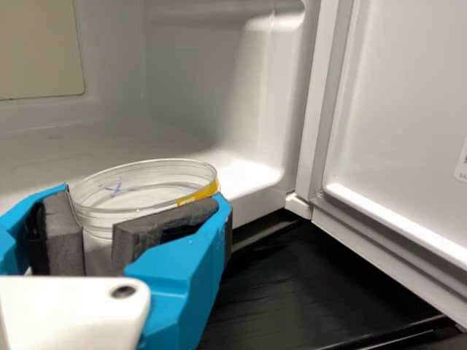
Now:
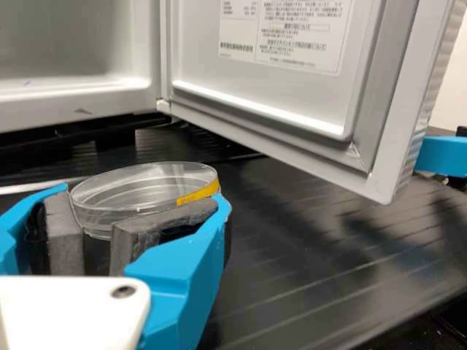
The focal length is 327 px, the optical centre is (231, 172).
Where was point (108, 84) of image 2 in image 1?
[224, 178]
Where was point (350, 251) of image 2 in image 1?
out of view
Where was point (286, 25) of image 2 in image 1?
out of view
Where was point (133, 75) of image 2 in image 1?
[254, 159]
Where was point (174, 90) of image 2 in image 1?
[324, 194]
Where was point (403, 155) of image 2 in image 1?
out of view
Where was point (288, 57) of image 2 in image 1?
out of view
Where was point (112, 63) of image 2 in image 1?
[223, 136]
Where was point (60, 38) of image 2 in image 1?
[156, 93]
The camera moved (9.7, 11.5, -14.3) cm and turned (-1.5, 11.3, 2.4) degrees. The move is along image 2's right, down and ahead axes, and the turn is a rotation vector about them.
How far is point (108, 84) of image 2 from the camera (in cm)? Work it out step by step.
Match in image 1: (224, 178)
Lens distortion: small
Without the rotation = (224, 178) rotated by (1.5, -11.3, -2.4) degrees = (158, 171)
Parallax in y = 171 − 84 = 87 px
Pixels from centre = 171 − 172 = -1 px
Depth = (focal length × move down − pixels from centre × move ahead) / parallax = (327 × 11.5 − (-1) × (-14.3)) / 87 = (3760.5 − 14.3) / 87 = 3746.2 / 87 = 43.1 cm
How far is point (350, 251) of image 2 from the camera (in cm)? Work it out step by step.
Match in image 1: out of view, so can't triangulate
Depth by eye ≈ 24.4 cm
